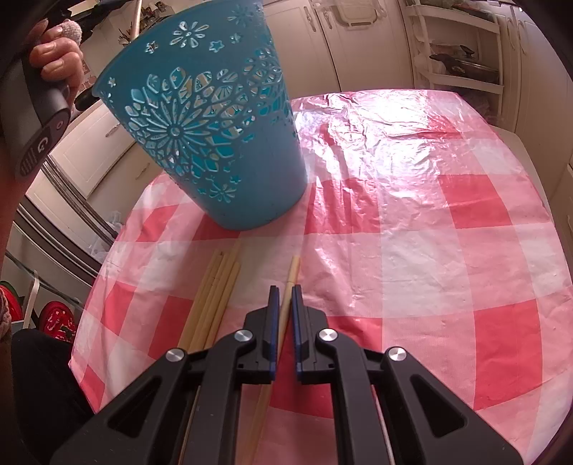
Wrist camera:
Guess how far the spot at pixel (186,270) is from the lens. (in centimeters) 17.6 centimeters
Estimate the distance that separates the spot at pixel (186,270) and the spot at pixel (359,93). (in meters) 0.339 meters
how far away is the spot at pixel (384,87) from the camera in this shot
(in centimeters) 78.2 centimeters
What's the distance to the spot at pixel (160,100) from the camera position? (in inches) 3.2 inches
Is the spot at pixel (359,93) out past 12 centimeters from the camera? Yes
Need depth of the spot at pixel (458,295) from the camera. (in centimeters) 9.3 centimeters
